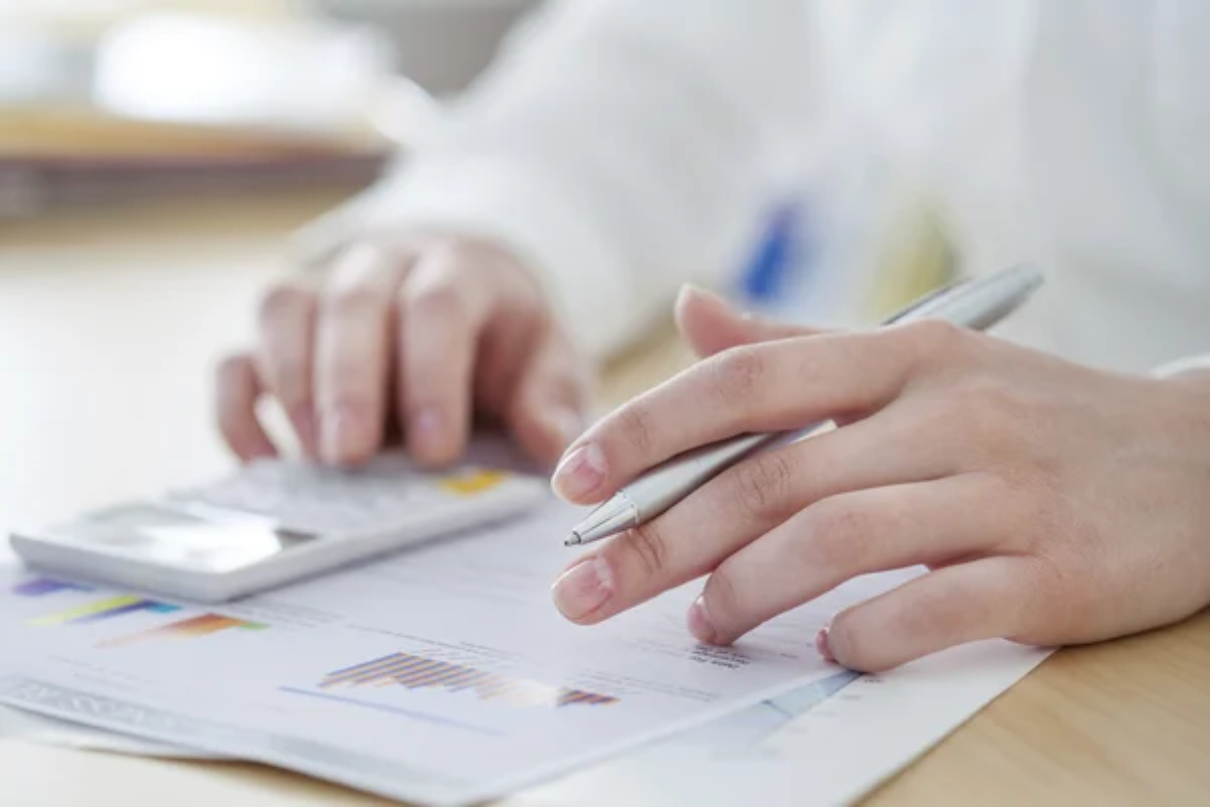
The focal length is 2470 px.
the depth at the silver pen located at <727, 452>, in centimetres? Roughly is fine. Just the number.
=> 56
